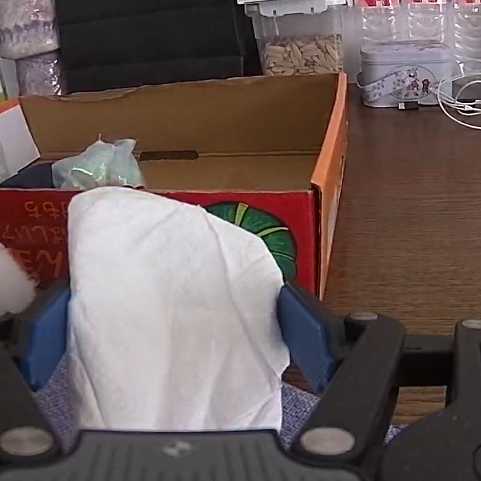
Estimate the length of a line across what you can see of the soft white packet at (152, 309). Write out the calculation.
Actual size ≈ 5.4 cm
Opposite edges: (68, 309), (276, 309)
Size in the image = 276 - 68 = 208 px
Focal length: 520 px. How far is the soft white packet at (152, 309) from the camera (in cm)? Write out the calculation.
Distance = focal length · actual size / size in the image = 520 · 5.4 / 208 = 13.5 cm
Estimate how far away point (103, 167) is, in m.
0.34
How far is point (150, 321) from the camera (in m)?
0.13
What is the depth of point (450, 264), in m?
0.25
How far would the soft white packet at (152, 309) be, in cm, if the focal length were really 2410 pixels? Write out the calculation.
Distance = focal length · actual size / size in the image = 2410 · 5.4 / 208 = 62.6 cm
